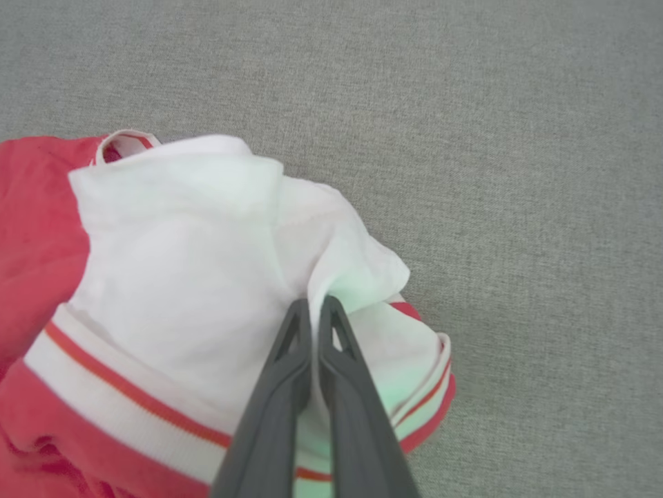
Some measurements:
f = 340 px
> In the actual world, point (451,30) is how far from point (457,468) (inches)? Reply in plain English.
~9.5 in
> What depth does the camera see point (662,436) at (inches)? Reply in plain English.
Estimated at 6.1 in.
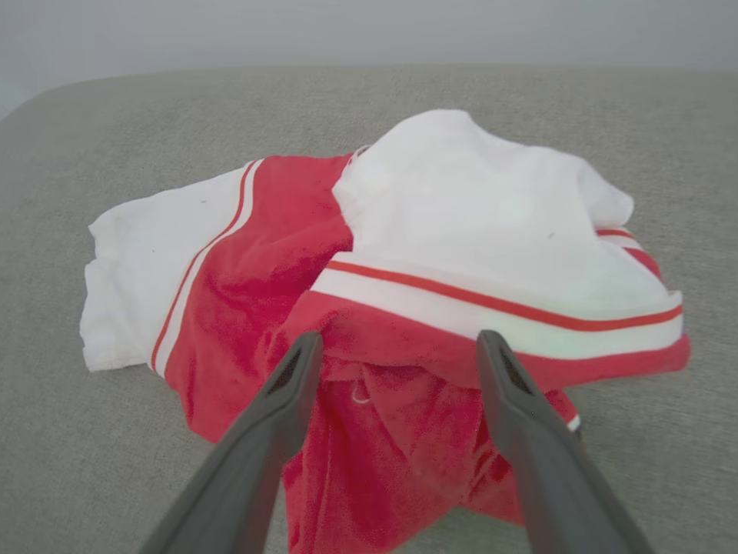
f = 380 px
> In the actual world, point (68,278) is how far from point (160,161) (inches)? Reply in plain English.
~4.4 in
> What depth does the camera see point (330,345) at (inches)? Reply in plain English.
Estimated at 5.2 in.
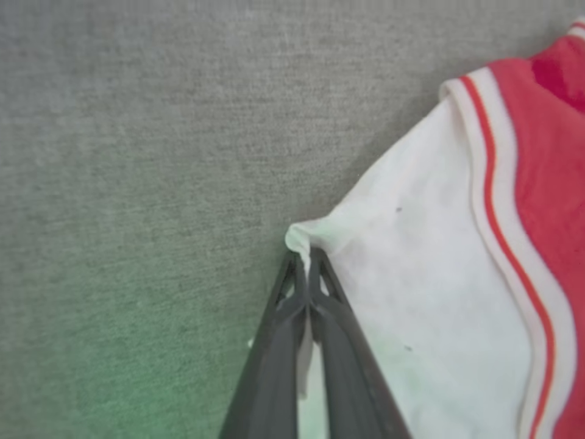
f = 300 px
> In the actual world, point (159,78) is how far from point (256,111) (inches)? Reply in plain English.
~1.2 in
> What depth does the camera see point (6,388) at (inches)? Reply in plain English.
Estimated at 3.4 in.
